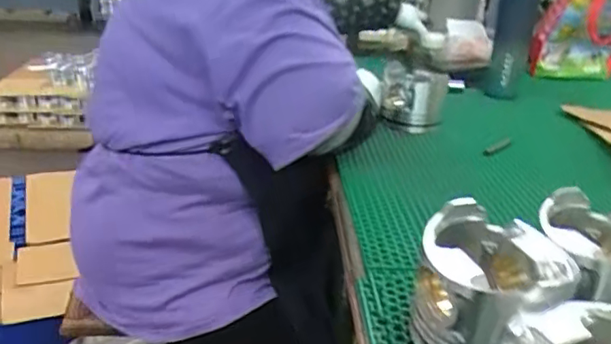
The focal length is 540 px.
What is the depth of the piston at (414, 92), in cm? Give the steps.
Endpoints: (381, 81), (444, 100)
Physical size ≈ 11.9 cm
Size in the image = √((444 - 381)² + (100 - 81)²) = 66 px
Distance from the camera = focal length · physical size / size in the image = 540 · 11.9 / 66 = 97.4 cm
